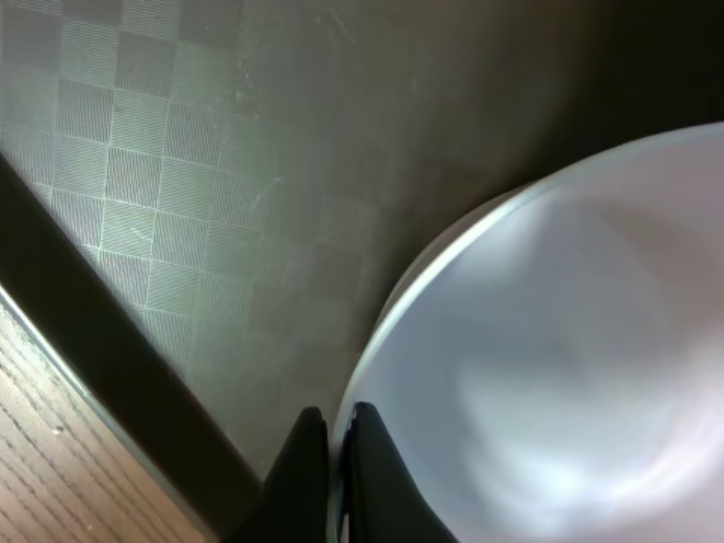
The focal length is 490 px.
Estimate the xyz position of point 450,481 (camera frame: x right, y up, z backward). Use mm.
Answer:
(23, -55, -130)

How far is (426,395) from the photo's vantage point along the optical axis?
0.409ft

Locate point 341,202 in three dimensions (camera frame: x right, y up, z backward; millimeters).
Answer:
(-5, 16, -114)

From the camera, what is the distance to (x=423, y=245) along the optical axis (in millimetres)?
119

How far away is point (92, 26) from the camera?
0.101m

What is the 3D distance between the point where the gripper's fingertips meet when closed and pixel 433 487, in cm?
4.7

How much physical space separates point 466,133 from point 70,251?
3.87 inches

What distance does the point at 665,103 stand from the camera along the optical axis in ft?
0.364

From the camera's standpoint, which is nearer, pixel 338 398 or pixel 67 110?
pixel 67 110

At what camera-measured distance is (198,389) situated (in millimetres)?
127

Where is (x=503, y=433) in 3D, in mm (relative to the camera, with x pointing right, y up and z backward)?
(37, -43, -131)

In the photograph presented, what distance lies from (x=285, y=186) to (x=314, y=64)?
0.090 ft

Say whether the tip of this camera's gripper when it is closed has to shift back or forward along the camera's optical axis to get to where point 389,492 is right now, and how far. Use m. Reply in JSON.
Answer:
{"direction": "back", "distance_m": 0.032}

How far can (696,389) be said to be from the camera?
129 millimetres

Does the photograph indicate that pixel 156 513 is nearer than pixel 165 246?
No

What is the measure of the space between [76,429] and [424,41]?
5.25 inches

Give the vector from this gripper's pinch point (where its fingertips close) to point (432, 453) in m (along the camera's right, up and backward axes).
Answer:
(0.025, -0.012, -0.033)

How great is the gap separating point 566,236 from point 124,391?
11.4 centimetres

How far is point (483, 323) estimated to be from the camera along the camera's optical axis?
4.81 inches

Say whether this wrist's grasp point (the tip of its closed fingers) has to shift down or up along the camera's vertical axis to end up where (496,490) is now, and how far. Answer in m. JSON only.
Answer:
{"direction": "down", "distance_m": 0.024}

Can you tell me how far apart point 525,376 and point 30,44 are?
0.140 metres

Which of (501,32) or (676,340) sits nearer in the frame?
(501,32)

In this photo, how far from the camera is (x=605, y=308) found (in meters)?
0.123

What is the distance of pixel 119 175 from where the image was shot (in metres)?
0.110

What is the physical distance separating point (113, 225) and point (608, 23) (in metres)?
0.119
